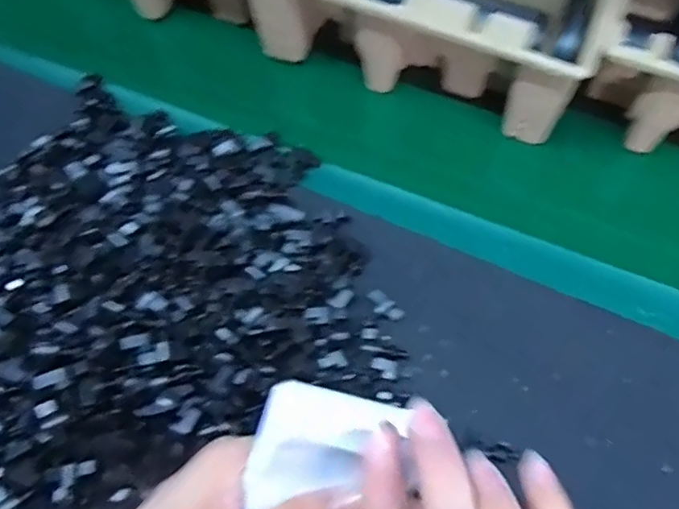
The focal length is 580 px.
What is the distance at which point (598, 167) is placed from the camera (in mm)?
501

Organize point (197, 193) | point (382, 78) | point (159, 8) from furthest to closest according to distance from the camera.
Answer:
1. point (159, 8)
2. point (382, 78)
3. point (197, 193)

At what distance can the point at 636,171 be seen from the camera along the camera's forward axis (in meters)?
0.490

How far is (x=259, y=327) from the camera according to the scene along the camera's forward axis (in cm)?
37.6

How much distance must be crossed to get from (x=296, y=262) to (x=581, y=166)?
0.281 metres

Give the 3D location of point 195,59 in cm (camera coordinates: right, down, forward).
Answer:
(-13.6, -19.2, 57.1)

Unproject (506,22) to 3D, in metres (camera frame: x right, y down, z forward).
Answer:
(0.121, -0.168, 0.391)

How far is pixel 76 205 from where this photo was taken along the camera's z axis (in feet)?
1.341

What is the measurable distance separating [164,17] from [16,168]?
7.66 inches

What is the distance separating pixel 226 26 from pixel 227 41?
0.045 feet

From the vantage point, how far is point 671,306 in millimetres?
396

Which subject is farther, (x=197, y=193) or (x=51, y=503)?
(x=197, y=193)

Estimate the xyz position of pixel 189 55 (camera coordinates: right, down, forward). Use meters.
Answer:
(-0.142, -0.196, 0.571)

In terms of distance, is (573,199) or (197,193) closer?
(197,193)

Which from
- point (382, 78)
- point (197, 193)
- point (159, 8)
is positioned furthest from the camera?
point (159, 8)

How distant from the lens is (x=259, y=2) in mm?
450

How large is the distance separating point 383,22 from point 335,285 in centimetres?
20.4

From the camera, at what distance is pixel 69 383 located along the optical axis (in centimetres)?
36.1

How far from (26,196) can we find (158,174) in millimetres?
88

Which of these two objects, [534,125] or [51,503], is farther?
[534,125]

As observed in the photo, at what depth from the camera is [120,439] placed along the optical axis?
0.364 meters

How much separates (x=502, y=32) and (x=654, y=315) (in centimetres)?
23.1

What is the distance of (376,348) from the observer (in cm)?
39.2
